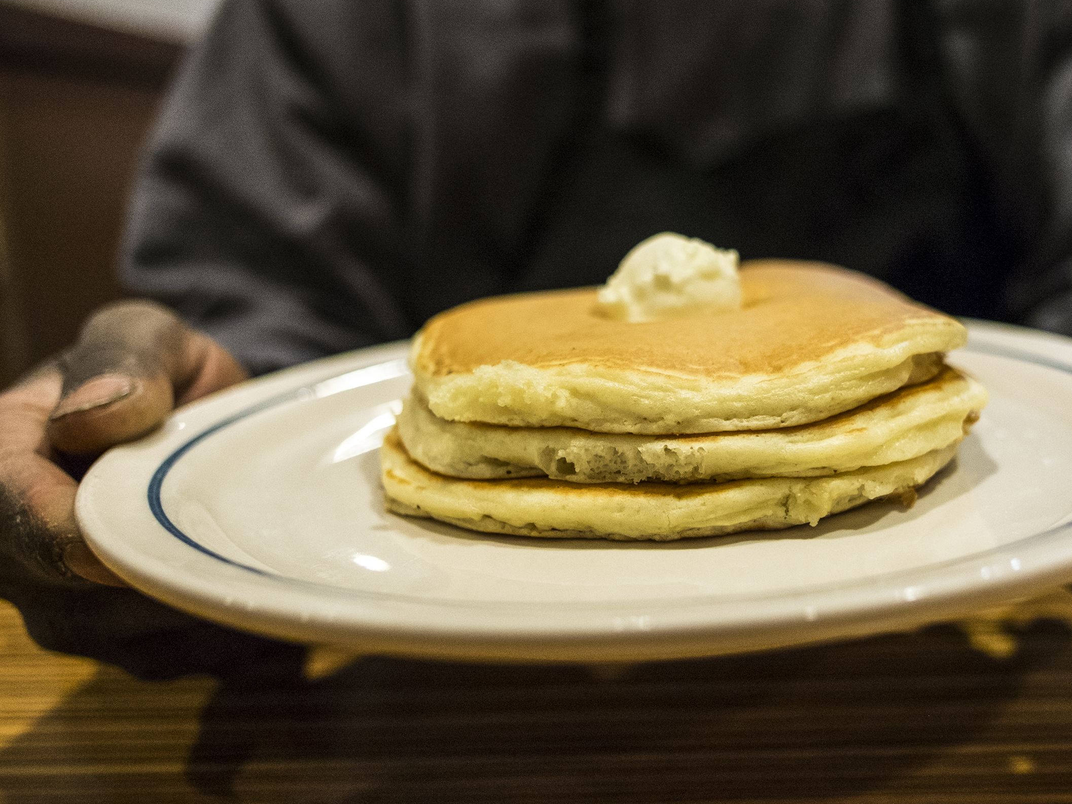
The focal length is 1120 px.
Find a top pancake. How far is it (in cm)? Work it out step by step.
Location: (680, 357)
Edge pixels: (416, 375), (963, 339)
Span in pixels = √((963 - 416)² + (375 - 339)²) = 548 px
Physical span ≈ 13.5 cm
Distance from the camera = focal length × physical span / span in pixels = 1120 × 13.5 / 548 = 27.6 cm
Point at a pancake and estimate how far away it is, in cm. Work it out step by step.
Location: (703, 454)
Edge pixels: (416, 459), (968, 427)
Span in pixels = √((968 - 416)² + (459 - 427)²) = 553 px
Physical span ≈ 13.2 cm
Distance from the camera = focal length × physical span / span in pixels = 1120 × 13.2 / 553 = 26.7 cm
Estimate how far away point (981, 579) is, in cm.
19.1
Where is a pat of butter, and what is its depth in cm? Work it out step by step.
Location: (671, 280)
Edge pixels: (598, 291), (740, 271)
Span in pixels = √((740 - 598)² + (291 - 271)²) = 143 px
Physical span ≈ 4.1 cm
Distance from the camera = focal length × physical span / span in pixels = 1120 × 4.1 / 143 = 32.1 cm
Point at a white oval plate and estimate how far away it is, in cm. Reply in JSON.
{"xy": [487, 596], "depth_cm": 23.1}
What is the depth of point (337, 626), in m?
0.187
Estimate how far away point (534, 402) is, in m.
0.268
